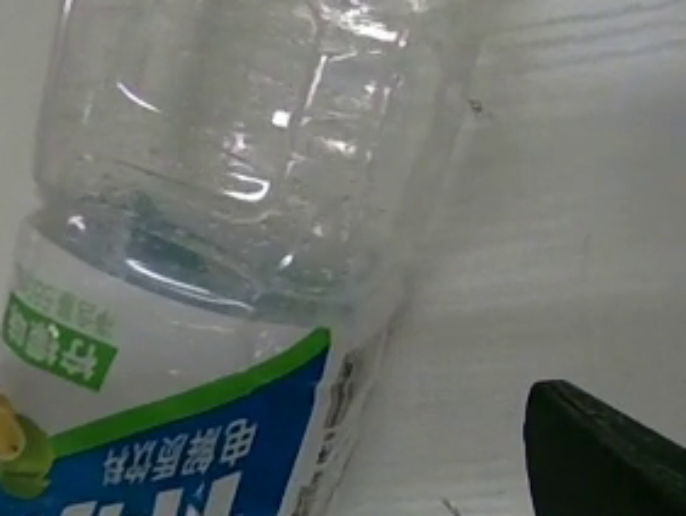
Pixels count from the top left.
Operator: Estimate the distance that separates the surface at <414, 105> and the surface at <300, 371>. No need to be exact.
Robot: They're about 71 millimeters apart.
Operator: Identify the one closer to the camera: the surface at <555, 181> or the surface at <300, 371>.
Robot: The surface at <300, 371> is closest.
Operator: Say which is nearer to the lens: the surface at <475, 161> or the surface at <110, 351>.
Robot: The surface at <110, 351>, it seems.
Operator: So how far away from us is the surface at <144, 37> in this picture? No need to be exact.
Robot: It's roughly 211 millimeters from the lens.
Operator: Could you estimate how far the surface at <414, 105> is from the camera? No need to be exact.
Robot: The camera is 198 millimeters from the surface at <414, 105>.
